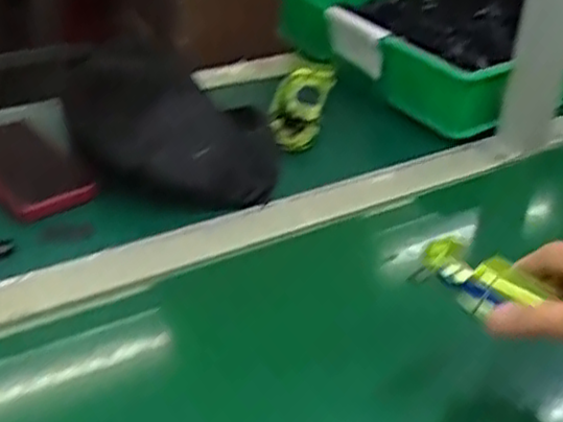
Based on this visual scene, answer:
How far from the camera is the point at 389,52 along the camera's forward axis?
0.88 m

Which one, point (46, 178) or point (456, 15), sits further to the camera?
point (456, 15)

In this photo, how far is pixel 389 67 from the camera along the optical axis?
882 mm

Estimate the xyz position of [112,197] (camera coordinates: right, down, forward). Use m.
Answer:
(-0.153, -0.012, 0.682)

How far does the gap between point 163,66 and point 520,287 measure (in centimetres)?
40.0

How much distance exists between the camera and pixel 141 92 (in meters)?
0.71

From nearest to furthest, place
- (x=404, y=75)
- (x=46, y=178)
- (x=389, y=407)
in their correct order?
(x=389, y=407)
(x=46, y=178)
(x=404, y=75)

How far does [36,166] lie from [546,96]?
0.52m

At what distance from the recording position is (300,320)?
0.67m

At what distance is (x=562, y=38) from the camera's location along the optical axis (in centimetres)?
74.8

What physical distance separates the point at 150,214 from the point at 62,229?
7.8cm

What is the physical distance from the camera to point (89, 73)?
704mm

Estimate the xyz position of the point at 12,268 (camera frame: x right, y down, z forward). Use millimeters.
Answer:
(-225, 48, 632)

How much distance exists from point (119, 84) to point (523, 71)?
16.20 inches

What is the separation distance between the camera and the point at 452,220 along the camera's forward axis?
3.060 feet

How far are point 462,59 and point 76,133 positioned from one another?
0.47 metres

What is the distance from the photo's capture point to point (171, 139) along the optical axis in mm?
697

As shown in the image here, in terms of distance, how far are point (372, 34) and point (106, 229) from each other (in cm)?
40.7

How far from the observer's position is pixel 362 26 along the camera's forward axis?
2.940ft

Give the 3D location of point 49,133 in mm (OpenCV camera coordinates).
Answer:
(-240, -81, 782)

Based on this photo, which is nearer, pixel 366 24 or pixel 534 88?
pixel 534 88

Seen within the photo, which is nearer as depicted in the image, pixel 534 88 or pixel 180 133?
pixel 180 133

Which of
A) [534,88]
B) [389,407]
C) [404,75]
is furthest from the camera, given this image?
[404,75]
